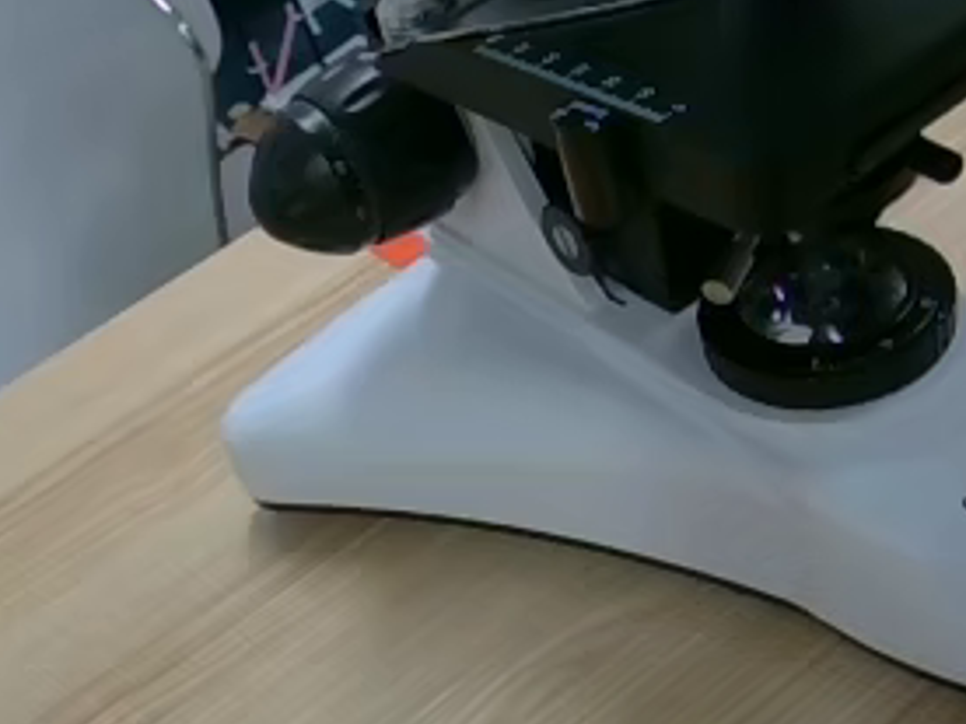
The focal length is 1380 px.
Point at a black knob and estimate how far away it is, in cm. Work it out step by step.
Pixel: (365, 155)
Edge pixels: (277, 115), (432, 218)
Apparent size = √((432 - 277)² + (218 - 115)²) = 186 px
Actual size ≈ 5.2 cm
Depth = focal length × actual size / apparent size = 1380 × 5.2 / 186 = 38.6 cm
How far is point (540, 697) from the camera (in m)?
0.40
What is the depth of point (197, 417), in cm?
55.2
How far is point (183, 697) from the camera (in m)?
0.44
